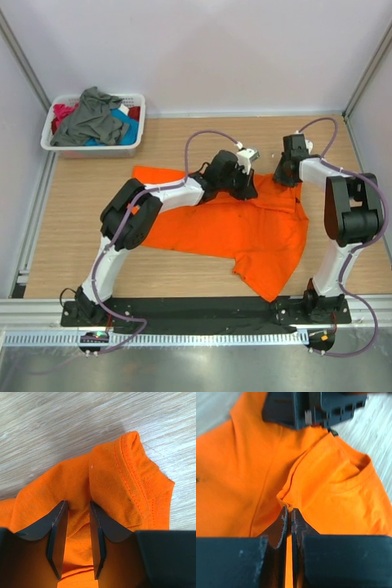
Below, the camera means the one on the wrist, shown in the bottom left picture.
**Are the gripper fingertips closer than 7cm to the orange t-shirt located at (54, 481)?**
yes

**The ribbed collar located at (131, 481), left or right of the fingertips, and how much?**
right by 3cm

